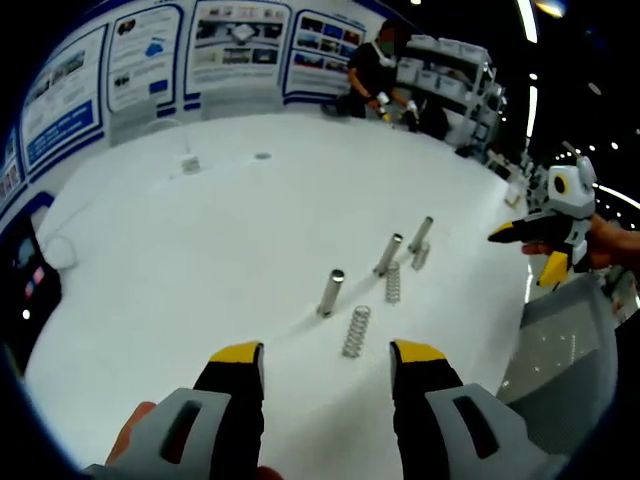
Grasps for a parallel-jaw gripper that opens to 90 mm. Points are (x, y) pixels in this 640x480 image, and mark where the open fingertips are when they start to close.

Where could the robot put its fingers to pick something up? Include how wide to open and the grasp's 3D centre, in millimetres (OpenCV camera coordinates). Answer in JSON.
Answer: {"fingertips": [[377, 246], [402, 262]], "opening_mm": 34, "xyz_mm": [76, 11, 232]}

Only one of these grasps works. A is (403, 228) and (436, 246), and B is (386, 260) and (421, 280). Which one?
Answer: A

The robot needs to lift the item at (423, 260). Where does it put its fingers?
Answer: [[403, 226], [436, 246]]

